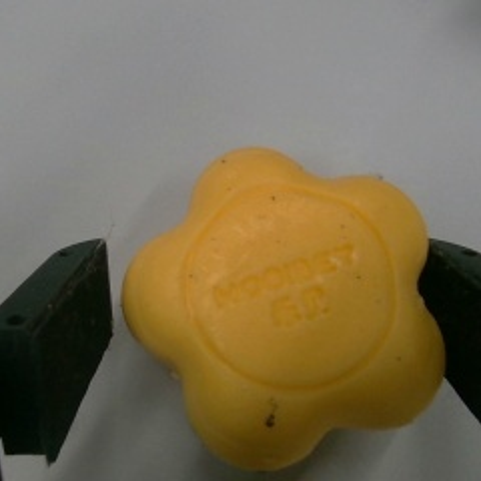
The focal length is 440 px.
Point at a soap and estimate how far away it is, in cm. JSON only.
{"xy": [273, 305], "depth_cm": 7.9}
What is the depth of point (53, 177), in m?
0.128
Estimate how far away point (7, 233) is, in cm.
12.4
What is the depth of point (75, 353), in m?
0.076
